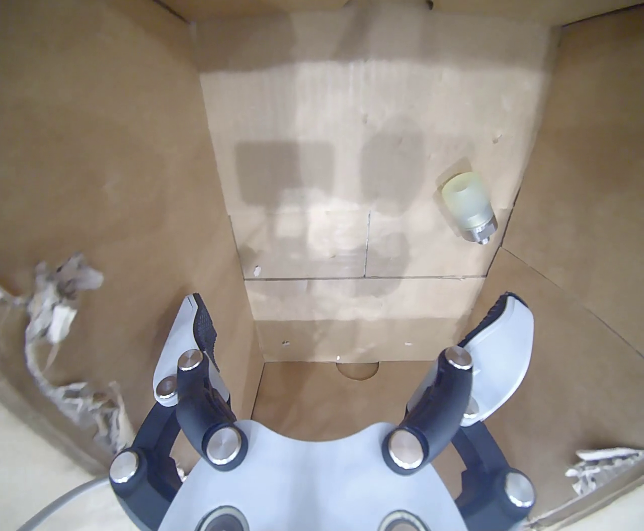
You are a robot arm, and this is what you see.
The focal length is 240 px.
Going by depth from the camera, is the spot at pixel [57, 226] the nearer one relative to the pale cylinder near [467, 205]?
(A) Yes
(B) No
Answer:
A
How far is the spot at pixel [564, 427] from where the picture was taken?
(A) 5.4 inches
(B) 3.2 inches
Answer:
A
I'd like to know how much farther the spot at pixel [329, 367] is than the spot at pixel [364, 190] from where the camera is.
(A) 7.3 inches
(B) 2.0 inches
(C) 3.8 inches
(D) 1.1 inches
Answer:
C
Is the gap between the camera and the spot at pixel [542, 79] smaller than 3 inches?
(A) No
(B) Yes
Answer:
A
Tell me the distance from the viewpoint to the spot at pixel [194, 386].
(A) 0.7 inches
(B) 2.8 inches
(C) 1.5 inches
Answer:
B
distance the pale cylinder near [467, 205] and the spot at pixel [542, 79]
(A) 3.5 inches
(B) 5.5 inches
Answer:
A
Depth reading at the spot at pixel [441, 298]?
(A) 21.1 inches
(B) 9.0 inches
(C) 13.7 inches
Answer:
B
